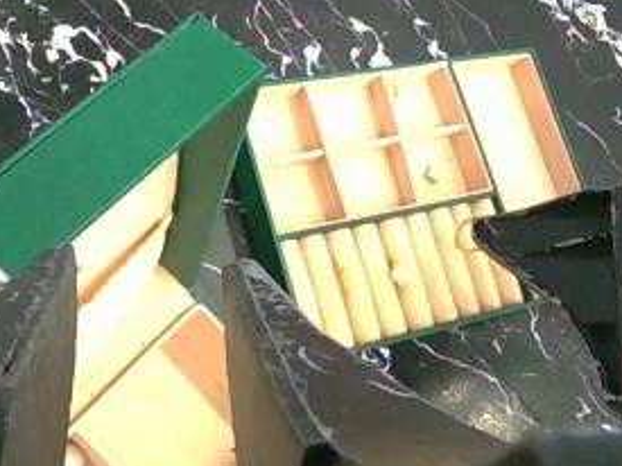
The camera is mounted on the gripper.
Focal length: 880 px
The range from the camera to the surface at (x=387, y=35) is 56.6 centimeters.
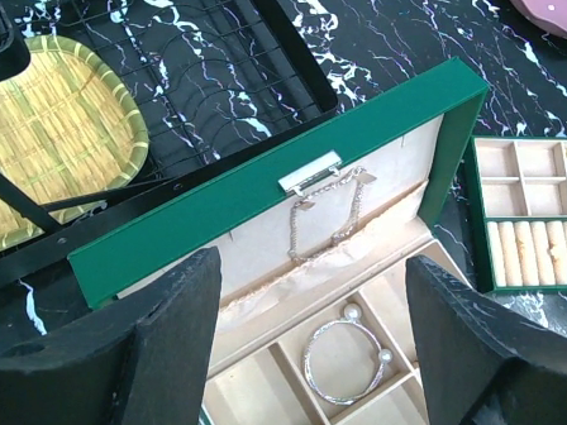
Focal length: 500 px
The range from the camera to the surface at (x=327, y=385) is 41.5 centimeters.
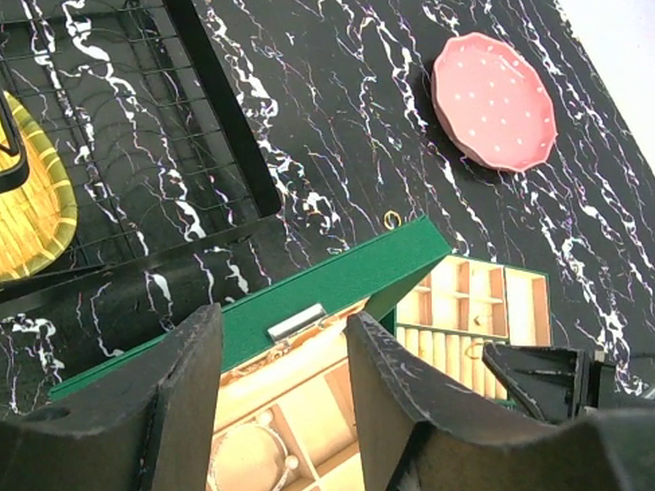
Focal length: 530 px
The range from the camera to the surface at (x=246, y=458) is 44.2 centimeters.
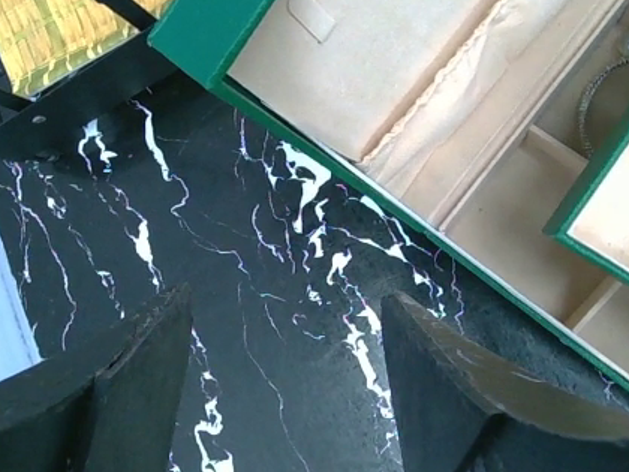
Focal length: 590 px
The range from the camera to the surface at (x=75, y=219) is 41.1 centimeters.
